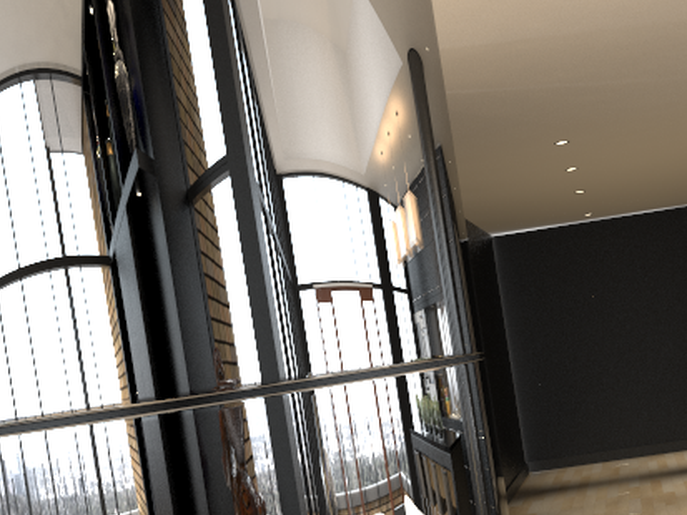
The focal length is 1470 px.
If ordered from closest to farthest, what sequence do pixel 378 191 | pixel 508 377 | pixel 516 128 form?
pixel 378 191 → pixel 516 128 → pixel 508 377

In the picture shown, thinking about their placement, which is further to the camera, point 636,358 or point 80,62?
point 636,358

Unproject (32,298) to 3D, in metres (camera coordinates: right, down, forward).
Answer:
(-0.18, 0.03, 0.91)

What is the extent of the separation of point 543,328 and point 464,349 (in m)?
15.6

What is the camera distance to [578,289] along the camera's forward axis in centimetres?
1649

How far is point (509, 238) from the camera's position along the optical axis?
16.7 meters

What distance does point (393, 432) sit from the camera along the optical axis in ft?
3.26

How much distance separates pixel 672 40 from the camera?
6.60 metres

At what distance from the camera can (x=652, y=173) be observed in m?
12.3

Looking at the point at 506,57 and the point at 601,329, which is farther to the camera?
the point at 601,329

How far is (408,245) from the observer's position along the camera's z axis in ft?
3.45

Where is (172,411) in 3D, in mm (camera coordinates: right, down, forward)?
(-103, 94, 905)

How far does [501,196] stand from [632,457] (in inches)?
200

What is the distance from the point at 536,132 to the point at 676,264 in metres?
7.87

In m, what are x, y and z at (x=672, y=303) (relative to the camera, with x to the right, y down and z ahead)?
(3.70, 0.50, 16.28)

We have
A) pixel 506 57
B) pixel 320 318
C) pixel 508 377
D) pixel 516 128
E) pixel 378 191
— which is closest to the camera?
pixel 320 318

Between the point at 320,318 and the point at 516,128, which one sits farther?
the point at 516,128

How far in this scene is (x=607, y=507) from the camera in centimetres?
1210

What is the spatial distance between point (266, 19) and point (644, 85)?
22.9 ft

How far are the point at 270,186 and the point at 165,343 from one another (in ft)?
0.40

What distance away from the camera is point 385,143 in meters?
1.04

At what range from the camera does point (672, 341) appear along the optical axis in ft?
53.3

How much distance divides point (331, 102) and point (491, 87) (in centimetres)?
625
